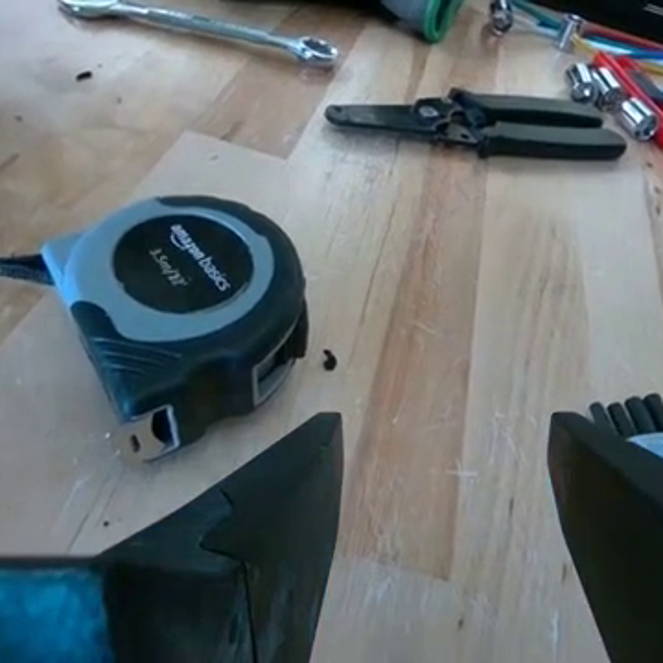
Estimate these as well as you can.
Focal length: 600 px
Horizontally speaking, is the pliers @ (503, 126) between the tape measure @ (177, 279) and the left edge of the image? no
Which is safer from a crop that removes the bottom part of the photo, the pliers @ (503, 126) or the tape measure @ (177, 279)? the pliers
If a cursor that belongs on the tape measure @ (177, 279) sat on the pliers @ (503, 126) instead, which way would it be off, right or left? right
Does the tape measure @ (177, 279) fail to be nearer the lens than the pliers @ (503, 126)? no
